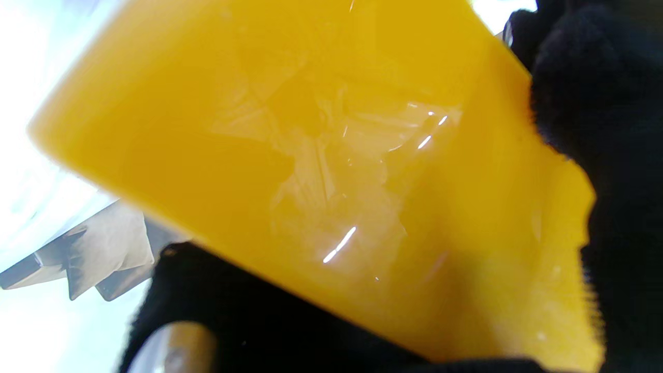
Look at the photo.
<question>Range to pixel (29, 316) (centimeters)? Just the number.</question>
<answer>56.9</answer>
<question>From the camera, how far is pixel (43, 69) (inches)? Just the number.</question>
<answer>7.0</answer>
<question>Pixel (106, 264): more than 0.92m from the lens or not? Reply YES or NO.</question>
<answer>NO.</answer>
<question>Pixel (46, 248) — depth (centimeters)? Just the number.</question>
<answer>57.2</answer>
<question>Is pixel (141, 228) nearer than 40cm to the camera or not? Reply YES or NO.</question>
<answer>NO.</answer>
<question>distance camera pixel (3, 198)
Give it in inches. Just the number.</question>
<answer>11.7</answer>
